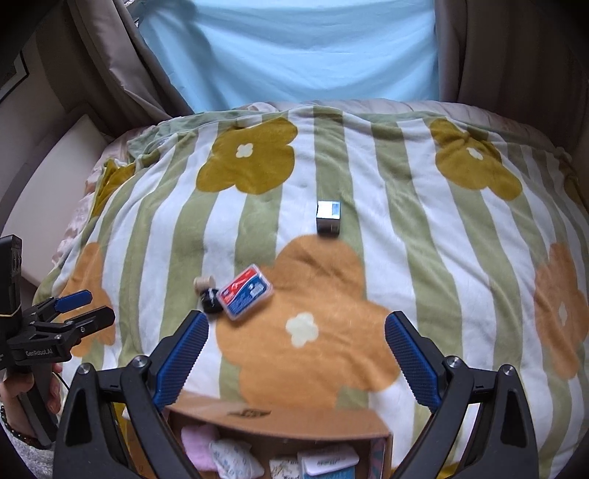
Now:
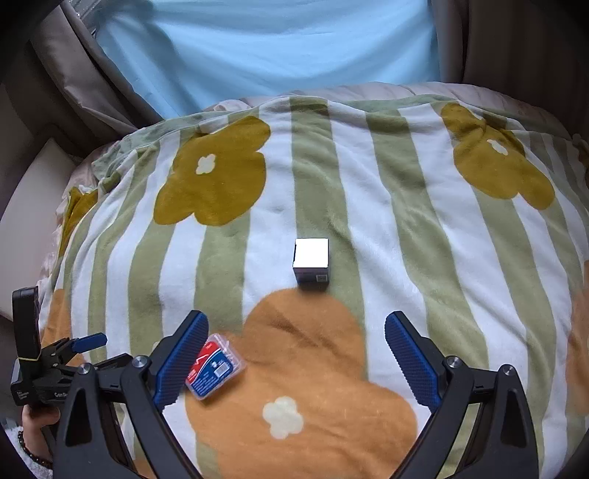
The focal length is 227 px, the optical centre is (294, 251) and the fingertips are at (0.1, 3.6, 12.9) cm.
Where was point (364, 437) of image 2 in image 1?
[365, 344]
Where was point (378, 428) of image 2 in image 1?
[376, 336]
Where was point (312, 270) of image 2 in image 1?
[329, 221]
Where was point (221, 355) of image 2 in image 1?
[257, 279]
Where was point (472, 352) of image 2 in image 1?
[442, 283]
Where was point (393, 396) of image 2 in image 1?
[386, 311]
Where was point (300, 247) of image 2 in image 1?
[321, 205]
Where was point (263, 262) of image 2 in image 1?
[292, 217]
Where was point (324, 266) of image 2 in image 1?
[337, 218]
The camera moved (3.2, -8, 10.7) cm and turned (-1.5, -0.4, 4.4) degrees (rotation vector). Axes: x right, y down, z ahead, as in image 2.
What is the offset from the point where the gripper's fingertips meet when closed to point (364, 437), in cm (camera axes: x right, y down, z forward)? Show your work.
In image 1: (365, 344)
Lens distortion: too large to triangulate
Depth by eye: about 16.1 cm
Right of the camera: about 7.0 cm
Down from the camera: about 18.7 cm
From the fingertips = (right, down, depth) - fingertips = (7.0, 18.7, 16.1) - (0.1, 3.6, 12.9) = (6.9, 15.1, 3.2) cm
If I closed now, would that point be between the fingertips? no
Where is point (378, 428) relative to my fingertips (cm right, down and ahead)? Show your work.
In image 1: (376, 336)
Lens distortion: too large to triangulate
Depth by eye: about 16.2 cm
Right of the camera: about 8.4 cm
Down from the camera: about 17.6 cm
From the fingertips = (right, down, depth) - fingertips = (8.4, 17.6, 16.2) - (0.1, 3.6, 12.9) = (8.3, 14.0, 3.3) cm
If I closed now, would that point be between the fingertips? no
